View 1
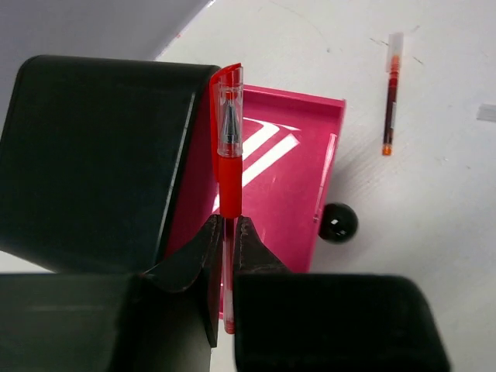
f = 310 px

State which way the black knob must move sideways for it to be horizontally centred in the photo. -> left
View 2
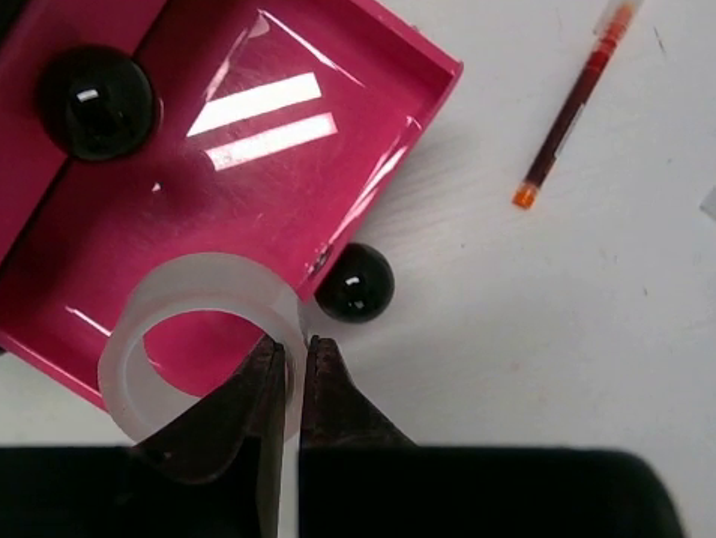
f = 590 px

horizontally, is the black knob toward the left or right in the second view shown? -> left
